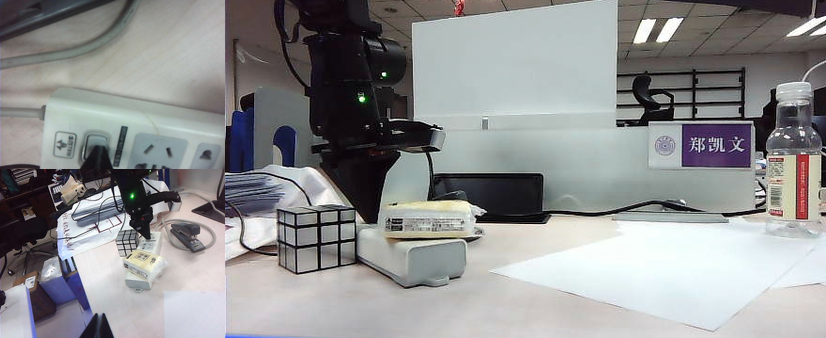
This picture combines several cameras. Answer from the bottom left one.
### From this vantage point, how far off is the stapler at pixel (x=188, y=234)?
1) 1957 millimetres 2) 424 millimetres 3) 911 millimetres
2

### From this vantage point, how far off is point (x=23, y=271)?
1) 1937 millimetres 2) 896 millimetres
1

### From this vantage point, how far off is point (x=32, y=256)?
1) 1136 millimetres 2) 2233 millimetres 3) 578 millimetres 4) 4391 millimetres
2

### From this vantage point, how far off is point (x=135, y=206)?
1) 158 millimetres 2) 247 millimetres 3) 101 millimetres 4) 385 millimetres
4

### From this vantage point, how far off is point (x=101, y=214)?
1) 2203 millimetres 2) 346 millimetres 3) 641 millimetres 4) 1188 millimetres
3

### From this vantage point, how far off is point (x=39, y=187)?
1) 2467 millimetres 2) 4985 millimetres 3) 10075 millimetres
1

